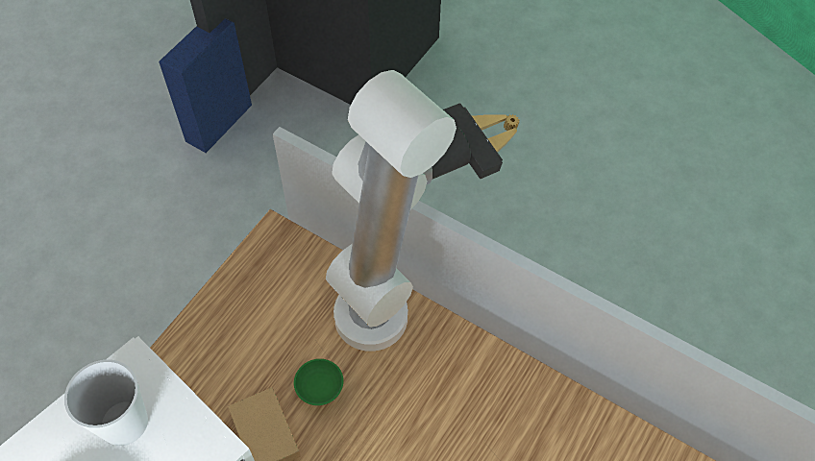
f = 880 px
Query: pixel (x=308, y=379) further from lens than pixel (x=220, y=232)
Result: nope
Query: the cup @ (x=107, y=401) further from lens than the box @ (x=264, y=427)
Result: nope
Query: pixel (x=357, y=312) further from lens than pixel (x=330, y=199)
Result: nope
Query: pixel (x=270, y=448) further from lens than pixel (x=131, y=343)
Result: yep
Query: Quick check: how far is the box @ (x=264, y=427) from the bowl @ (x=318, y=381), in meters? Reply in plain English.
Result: About 0.12 meters, straight-line.
